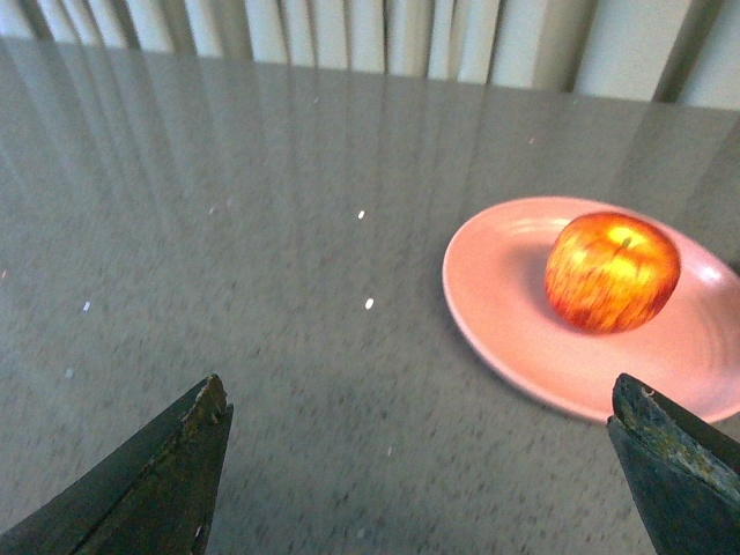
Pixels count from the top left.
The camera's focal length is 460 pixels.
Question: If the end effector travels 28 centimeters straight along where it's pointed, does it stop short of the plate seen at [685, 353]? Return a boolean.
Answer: False

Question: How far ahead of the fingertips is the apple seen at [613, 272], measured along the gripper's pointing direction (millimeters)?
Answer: 140 millimeters.

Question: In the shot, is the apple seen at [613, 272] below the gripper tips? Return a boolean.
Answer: False.

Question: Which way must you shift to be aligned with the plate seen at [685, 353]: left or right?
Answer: Right.

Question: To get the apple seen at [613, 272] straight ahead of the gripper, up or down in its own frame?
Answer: Down.

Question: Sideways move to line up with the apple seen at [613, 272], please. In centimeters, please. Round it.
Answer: 12 centimeters to the right.

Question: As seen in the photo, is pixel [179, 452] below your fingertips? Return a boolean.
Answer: True.

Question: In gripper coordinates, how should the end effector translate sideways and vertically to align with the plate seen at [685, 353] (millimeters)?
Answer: 184 millimeters to the right; 107 millimeters down.

